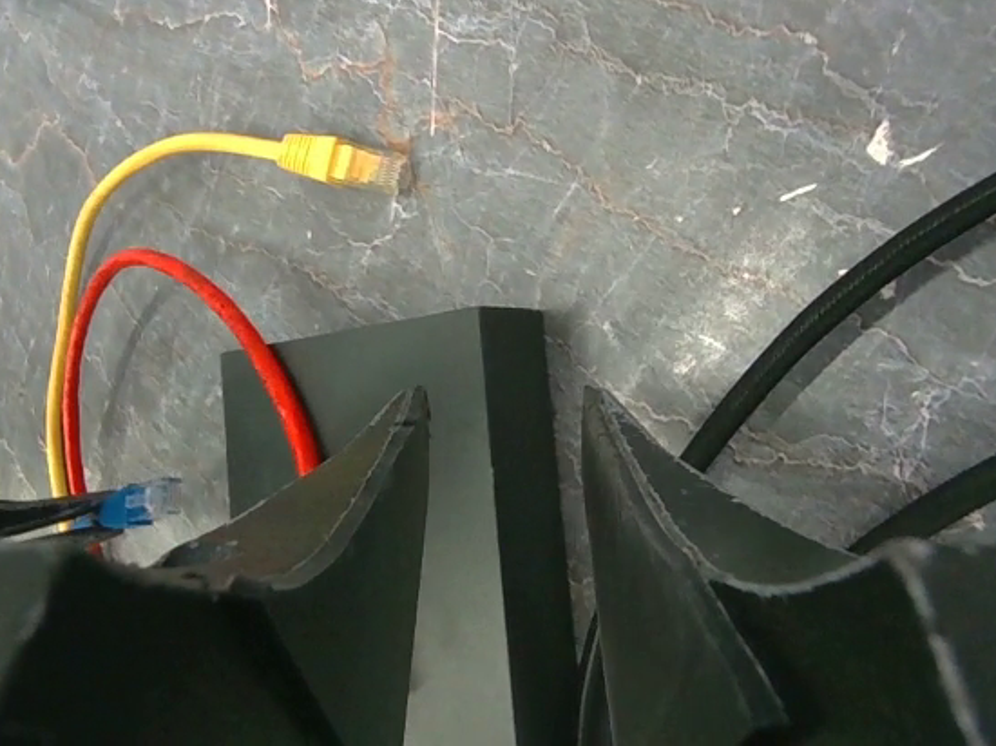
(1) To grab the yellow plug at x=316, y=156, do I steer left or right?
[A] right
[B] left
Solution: [B] left
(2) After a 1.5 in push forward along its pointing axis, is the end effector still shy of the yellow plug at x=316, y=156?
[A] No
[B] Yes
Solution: [B] Yes
